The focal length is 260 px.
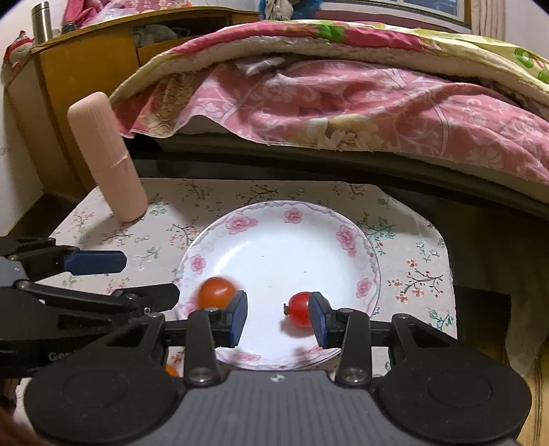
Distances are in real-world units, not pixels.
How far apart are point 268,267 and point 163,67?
29.1 cm

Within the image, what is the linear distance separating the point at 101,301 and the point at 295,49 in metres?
0.286

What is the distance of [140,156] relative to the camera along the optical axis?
0.363 m

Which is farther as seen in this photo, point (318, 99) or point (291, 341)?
point (318, 99)

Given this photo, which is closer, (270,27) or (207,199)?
(270,27)

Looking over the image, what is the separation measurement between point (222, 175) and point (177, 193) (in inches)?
3.35

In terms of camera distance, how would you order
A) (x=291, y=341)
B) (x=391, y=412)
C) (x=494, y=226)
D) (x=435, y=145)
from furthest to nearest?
(x=494, y=226) → (x=435, y=145) → (x=291, y=341) → (x=391, y=412)

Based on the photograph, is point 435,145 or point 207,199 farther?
point 207,199

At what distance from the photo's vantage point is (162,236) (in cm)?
30.9

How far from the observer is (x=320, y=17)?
188.7 centimetres

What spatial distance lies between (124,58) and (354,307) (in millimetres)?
896

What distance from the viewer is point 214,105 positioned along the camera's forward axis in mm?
255

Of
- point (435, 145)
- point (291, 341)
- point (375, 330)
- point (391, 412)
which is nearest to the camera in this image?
point (391, 412)

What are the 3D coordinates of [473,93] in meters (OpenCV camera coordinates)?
(0.227, -0.154, 0.206)

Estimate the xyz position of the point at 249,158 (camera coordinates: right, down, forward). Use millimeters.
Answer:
(-31, -80, 313)

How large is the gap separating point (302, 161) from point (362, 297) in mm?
167

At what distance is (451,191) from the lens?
24.8 centimetres

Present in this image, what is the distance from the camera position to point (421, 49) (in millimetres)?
212

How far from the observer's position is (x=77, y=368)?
44mm

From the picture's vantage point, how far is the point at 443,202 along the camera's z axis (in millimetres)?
249

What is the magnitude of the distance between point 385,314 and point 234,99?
0.273 m

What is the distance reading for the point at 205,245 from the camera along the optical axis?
25.4 centimetres

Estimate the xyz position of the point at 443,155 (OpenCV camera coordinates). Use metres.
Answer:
(0.174, -0.073, 0.221)
